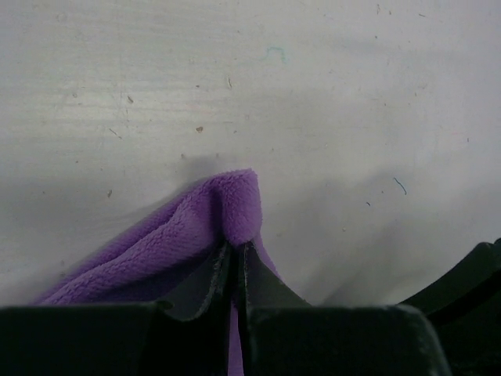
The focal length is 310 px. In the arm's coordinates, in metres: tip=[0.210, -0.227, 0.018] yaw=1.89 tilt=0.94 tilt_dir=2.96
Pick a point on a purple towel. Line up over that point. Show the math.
Purple towel: at (153, 254)
Going straight down, the gripper lands at: (226, 236)
Error right in the image ≈ -0.040 m
Error up in the image ≈ -0.001 m
Image right, in the arm's axes = (cos(yaw), sin(yaw)) = (cos(1.89), sin(1.89)) = (-0.314, 0.949)
Image up, in the arm's axes = (-sin(yaw), cos(yaw)) = (-0.949, -0.314)
Move = error right * image right + error up * image up = -0.040 * (-0.314, 0.949) + (-0.001) * (-0.949, -0.314) = (0.014, -0.038) m
New position = tip + move = (0.210, -0.227) + (0.014, -0.038) = (0.224, -0.265) m
Length of the move = sqrt(0.014^2 + (-0.038)^2) = 0.040 m
Lined up before the move (within 0.02 m)? 0.040 >= 0.02, so no
